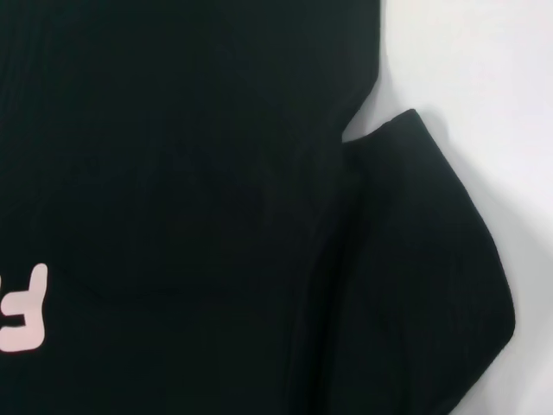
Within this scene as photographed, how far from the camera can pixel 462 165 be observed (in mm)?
226

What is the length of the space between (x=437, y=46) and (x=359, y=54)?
0.124 ft

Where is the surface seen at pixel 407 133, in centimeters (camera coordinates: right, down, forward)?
(5.7, -3.4, 23.9)

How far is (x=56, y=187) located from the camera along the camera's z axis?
0.32 m

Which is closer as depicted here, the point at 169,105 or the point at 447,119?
the point at 447,119

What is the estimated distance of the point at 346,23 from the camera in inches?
10.92

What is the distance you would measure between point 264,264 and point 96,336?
0.319 feet

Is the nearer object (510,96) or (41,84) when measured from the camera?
(510,96)

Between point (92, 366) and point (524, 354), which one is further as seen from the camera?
point (92, 366)

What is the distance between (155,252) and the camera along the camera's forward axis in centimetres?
27.2

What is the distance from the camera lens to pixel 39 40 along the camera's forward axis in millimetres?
380

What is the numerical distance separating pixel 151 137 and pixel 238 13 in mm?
90

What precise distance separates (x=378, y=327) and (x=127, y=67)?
0.746ft

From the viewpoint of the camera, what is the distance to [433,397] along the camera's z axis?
199 millimetres

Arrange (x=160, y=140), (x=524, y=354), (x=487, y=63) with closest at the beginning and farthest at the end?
(x=524, y=354), (x=487, y=63), (x=160, y=140)

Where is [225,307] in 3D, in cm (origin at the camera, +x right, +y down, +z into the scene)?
(-2.6, 4.6, 24.5)

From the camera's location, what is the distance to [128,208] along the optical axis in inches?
11.41

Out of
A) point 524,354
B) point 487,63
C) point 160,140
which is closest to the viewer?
point 524,354

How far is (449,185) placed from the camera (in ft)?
0.73

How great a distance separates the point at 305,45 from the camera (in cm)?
28.3

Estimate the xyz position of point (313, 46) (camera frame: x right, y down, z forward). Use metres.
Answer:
(0.017, -0.087, 0.280)

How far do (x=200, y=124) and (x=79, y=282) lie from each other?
0.353 ft

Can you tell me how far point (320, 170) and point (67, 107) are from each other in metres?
0.19
